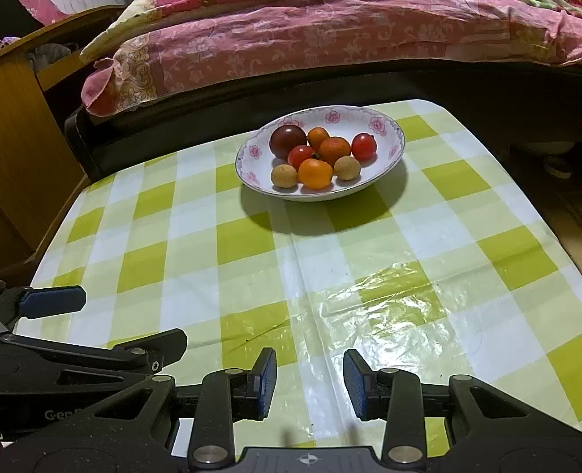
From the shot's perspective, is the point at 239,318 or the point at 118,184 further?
the point at 118,184

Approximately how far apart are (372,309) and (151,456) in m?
0.204

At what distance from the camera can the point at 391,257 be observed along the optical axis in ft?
0.859

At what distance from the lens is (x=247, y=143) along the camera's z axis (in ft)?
1.241

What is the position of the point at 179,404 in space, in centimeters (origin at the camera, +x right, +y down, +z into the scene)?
(-3.3, 4.7, 8.2)

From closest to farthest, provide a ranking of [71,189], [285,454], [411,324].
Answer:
[285,454] → [411,324] → [71,189]

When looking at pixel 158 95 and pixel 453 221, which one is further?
pixel 158 95

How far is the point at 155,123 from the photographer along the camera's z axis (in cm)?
45.1

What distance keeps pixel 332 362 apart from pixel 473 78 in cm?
47.1

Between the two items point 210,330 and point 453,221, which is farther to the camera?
point 453,221

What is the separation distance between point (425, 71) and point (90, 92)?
502 mm

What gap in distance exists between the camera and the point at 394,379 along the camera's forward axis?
0.087 m

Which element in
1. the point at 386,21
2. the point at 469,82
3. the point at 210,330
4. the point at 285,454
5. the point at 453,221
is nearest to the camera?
the point at 285,454

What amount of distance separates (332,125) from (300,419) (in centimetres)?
33.8

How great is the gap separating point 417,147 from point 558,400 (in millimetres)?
303

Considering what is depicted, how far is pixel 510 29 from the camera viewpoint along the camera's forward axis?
361 millimetres

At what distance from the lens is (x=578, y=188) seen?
0.626 meters

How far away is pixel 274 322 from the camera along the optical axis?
0.793ft

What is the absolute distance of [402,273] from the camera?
0.248 meters

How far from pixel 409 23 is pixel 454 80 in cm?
11.1

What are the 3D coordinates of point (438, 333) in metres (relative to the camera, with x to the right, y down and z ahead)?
(0.101, 0.065, 0.205)

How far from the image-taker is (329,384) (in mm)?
199

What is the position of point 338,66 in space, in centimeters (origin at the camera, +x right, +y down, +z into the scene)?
(6.2, -24.3, 42.4)
